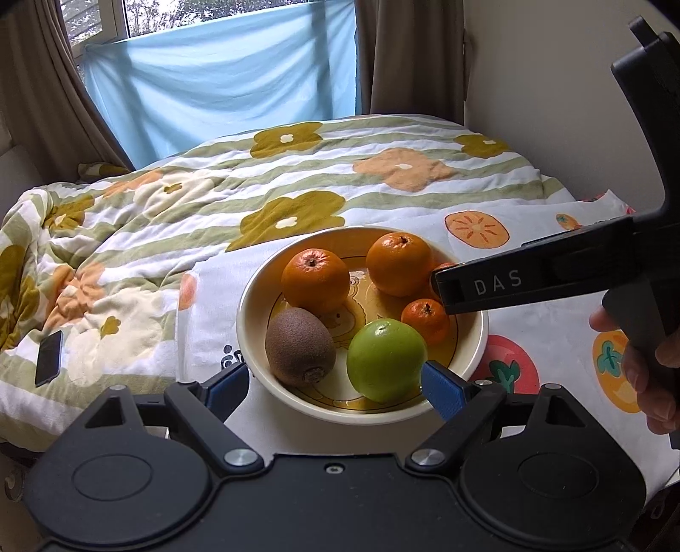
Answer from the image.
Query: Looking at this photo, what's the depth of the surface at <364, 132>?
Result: Roughly 104.2 cm from the viewpoint.
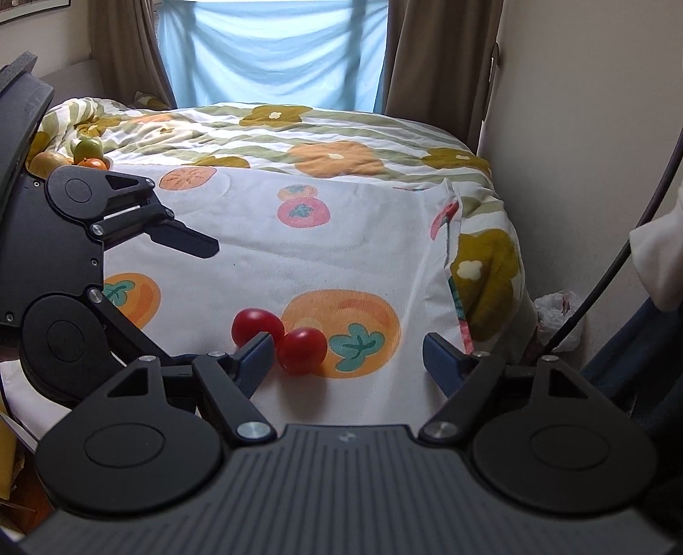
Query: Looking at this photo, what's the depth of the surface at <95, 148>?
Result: Roughly 34.5 cm from the viewpoint.
